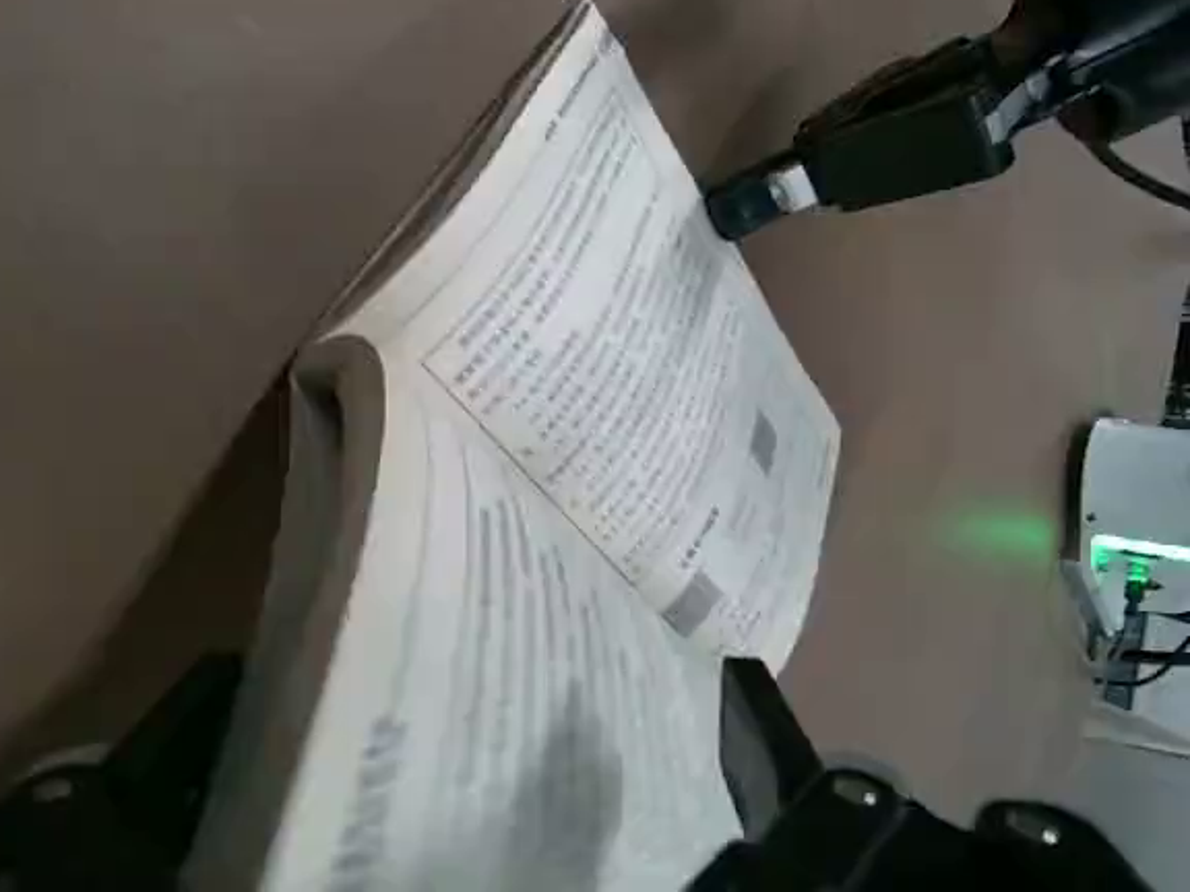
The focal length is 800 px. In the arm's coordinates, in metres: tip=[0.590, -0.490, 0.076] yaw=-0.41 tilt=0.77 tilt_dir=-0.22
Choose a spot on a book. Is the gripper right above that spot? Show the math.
Book: pixel (567, 438)
Spot straight below the gripper: (489, 666)
Offset right in the image ≈ 0.070 m
Offset up in the image ≈ 0.042 m
Image right, in the arm's axes = (cos(yaw), sin(yaw)) = (cos(-0.41), sin(-0.41)) = (0.917, -0.399)
Image up, in the arm's axes = (-sin(yaw), cos(yaw)) = (0.399, 0.917)
Move = offset right × image right + offset up × image up = 0.070 × (0.917, -0.399) + 0.042 × (0.399, 0.917) = (0.081, 0.011) m
Goal = tip + move = (0.590, -0.490) + (0.081, 0.011) = (0.671, -0.479) m
Distance to move = √(0.081² + 0.011²) = 0.082 m
Lined up (within 0.02 m)? 0.082 ≥ 0.02, so no
